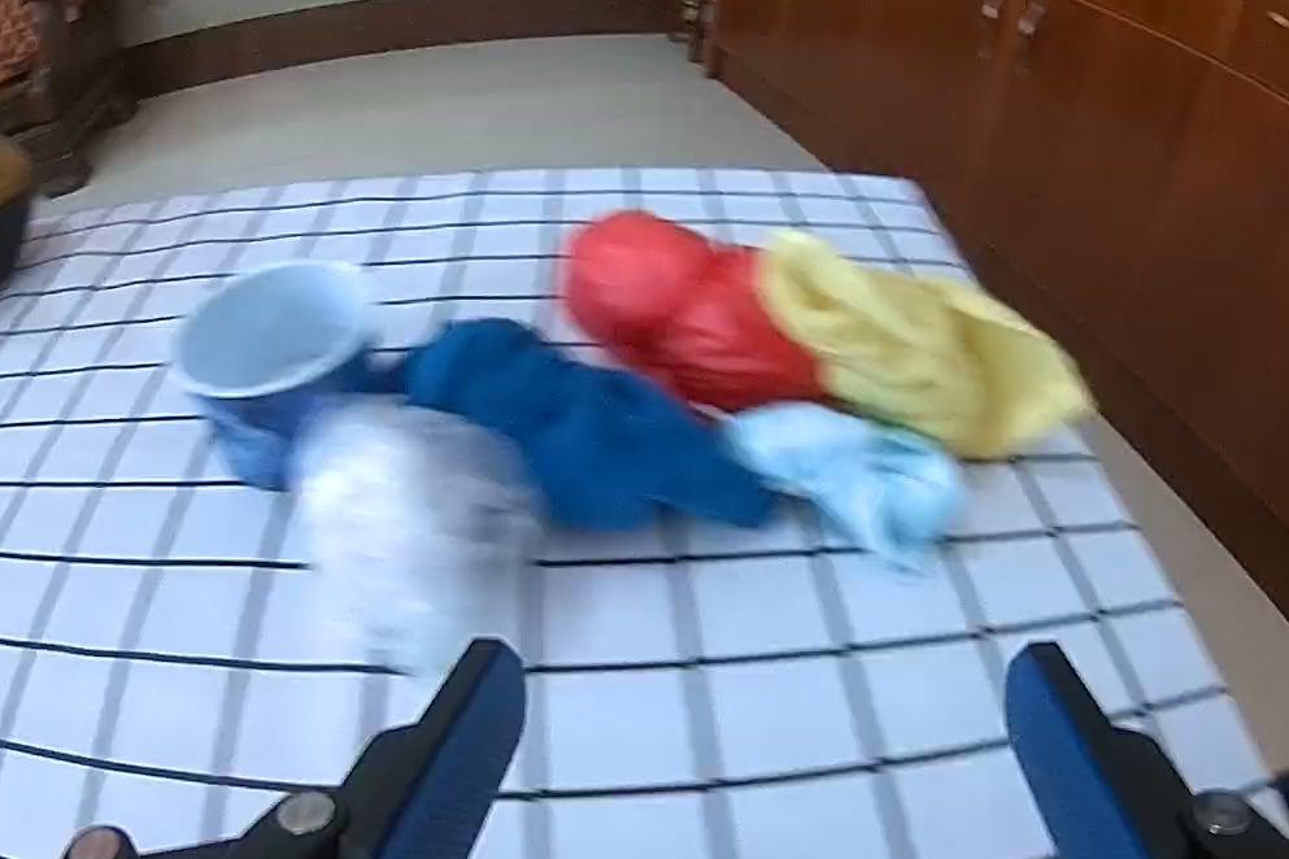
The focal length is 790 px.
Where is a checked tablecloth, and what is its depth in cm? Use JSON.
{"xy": [649, 794], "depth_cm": 19.2}
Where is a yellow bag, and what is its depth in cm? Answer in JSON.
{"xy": [909, 340], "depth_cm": 25.3}
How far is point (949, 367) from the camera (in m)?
0.27
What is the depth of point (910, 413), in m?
0.27
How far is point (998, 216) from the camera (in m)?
1.24
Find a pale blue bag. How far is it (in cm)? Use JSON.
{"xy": [857, 476], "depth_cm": 24.9}
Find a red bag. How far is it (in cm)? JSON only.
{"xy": [675, 308], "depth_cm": 27.5}
